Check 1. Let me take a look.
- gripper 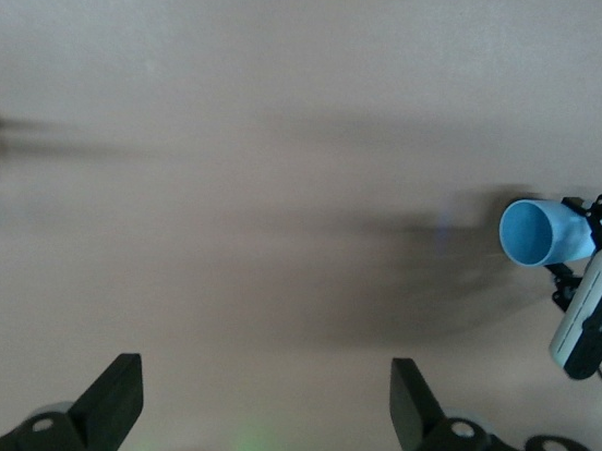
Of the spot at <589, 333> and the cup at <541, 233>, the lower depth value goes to the spot at <589, 333>.
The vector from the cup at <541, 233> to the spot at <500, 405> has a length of 0.304 metres.
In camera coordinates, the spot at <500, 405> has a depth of 0.639 metres.
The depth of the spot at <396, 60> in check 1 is 0.438 metres.
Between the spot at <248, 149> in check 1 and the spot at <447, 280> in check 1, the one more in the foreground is the spot at <248, 149> in check 1.
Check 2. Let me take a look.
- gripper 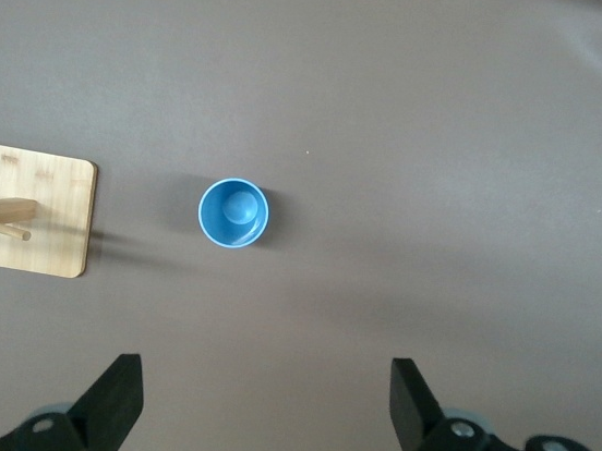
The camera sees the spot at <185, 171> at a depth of 0.569 metres.
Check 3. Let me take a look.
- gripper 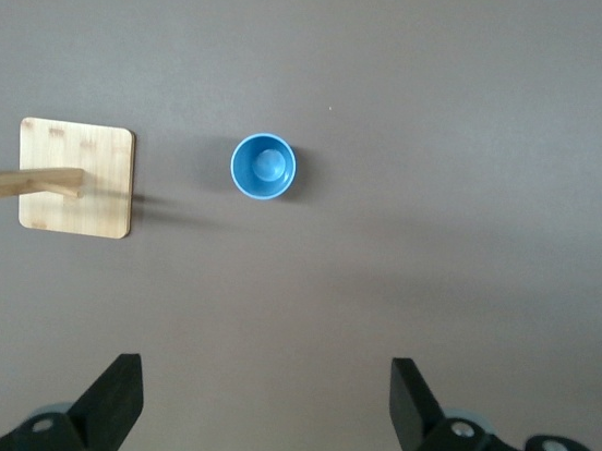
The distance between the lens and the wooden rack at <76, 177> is 0.584 metres.
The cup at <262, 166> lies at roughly 0.610 metres from the camera.
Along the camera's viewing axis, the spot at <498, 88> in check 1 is 0.465 metres out.
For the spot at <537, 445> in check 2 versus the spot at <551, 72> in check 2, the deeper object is the spot at <551, 72> in check 2.
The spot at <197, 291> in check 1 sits 0.497 metres from the camera.
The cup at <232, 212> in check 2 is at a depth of 0.578 metres.
